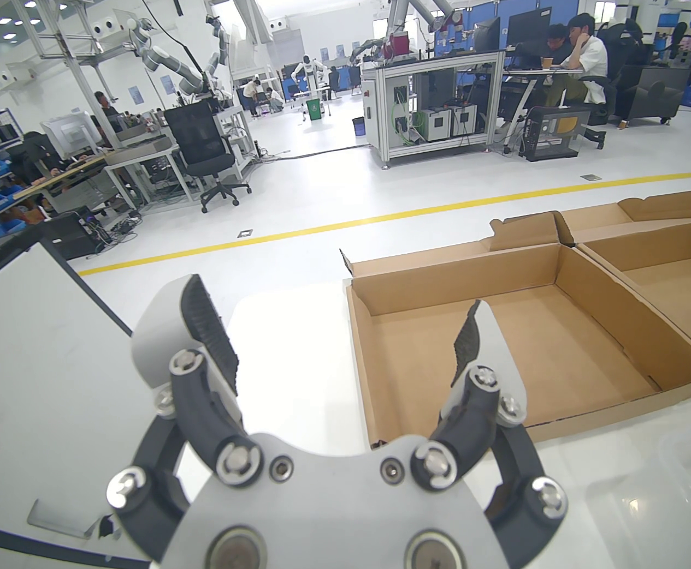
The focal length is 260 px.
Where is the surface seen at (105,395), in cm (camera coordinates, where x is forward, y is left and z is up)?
(42.5, 43.0, -19.8)

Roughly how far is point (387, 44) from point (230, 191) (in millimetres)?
2205

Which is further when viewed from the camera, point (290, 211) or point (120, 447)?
point (290, 211)

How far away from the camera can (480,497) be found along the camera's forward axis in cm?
21.8

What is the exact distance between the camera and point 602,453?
0.226 m

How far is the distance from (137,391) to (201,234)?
7.268 feet

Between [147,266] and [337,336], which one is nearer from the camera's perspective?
[337,336]

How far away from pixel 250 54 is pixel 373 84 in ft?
14.208

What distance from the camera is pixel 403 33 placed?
7.935ft

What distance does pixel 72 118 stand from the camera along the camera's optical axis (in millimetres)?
2707

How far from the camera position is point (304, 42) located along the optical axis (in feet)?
16.388

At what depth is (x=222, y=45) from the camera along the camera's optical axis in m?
3.215

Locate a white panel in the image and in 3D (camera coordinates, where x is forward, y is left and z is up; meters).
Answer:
(54, 346), at (0.357, 0.450, -0.095)

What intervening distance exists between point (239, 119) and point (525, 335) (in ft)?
15.562

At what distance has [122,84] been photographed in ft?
10.640

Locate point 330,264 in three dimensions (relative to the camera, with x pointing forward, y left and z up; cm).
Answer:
(173.2, 10.1, 12.9)

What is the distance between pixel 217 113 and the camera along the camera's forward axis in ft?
9.386

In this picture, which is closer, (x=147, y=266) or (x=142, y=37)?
(x=147, y=266)
